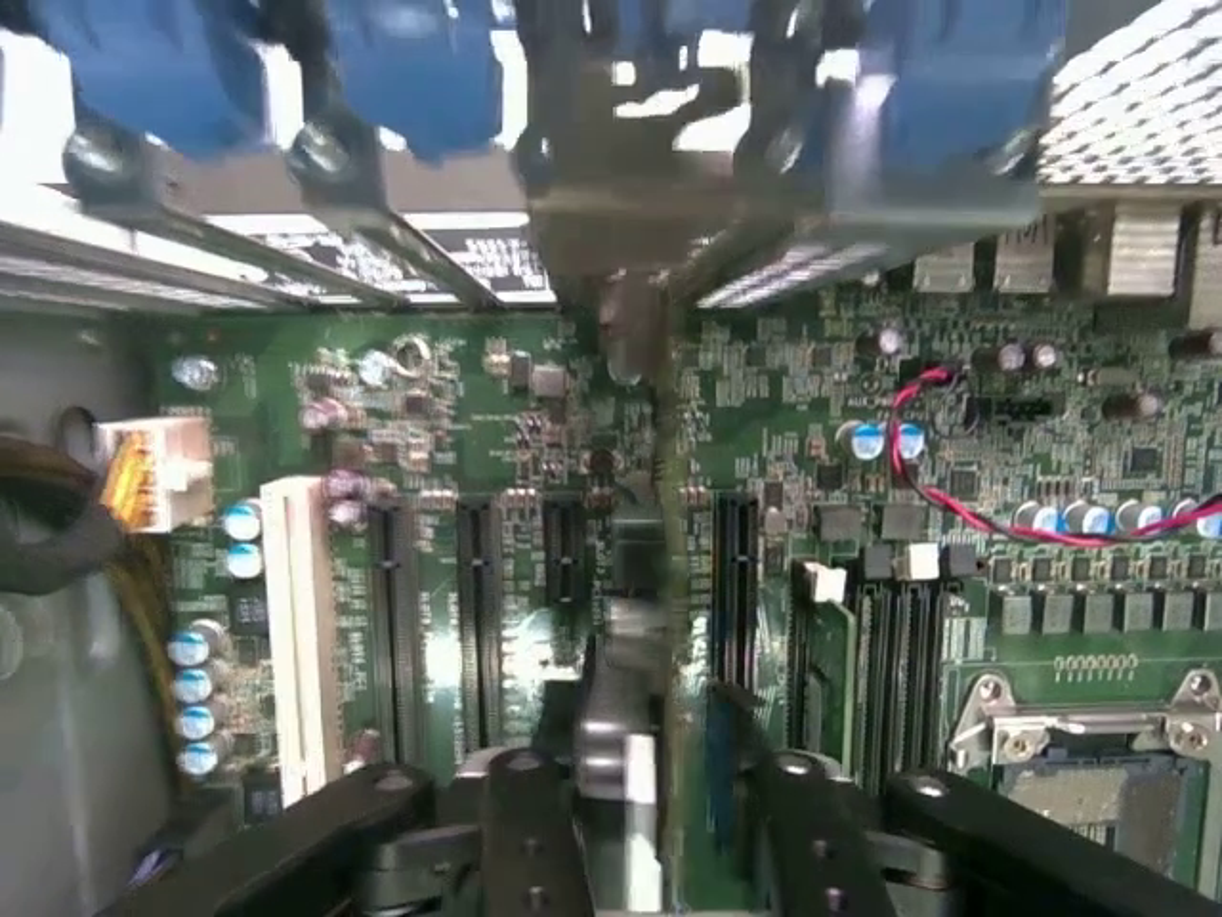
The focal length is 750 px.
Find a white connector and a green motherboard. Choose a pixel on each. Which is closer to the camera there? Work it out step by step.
White connector: pixel (157, 469), depth: about 15.4 cm
Green motherboard: pixel (459, 421), depth: about 17.8 cm
Depths: 15.4 < 17.8
Answer: white connector
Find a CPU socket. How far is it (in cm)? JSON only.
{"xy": [1091, 765], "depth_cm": 19.3}
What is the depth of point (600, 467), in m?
0.18
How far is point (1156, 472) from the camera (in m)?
0.19
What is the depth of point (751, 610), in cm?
17.9
